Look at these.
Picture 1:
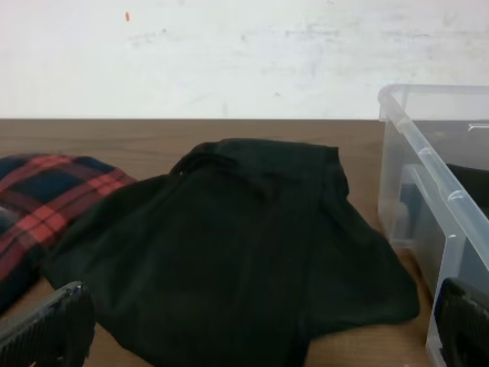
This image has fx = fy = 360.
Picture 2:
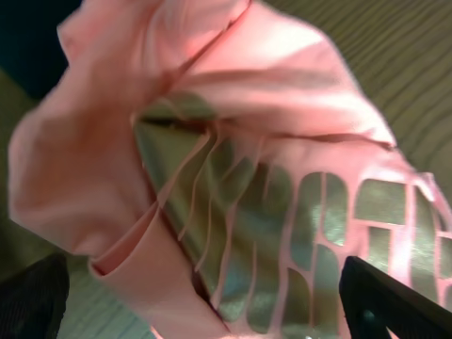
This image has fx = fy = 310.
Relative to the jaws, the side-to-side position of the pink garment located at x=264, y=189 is 2.1 centimeters to the right.
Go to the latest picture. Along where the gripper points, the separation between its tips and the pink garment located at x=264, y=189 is 2.5 centimeters.
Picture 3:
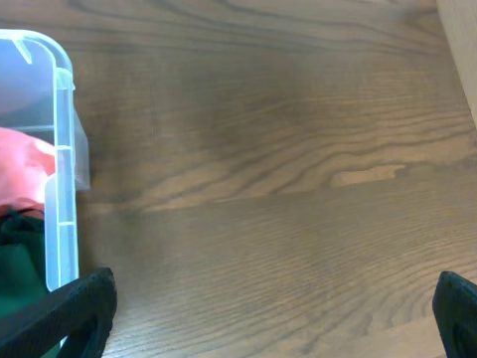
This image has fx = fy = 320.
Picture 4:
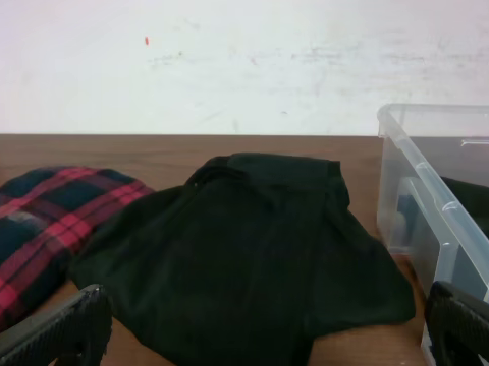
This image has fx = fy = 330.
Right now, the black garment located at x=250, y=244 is 20.0 centimeters from the gripper tips.
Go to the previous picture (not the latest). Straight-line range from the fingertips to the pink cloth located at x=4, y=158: 31.8 centimeters.
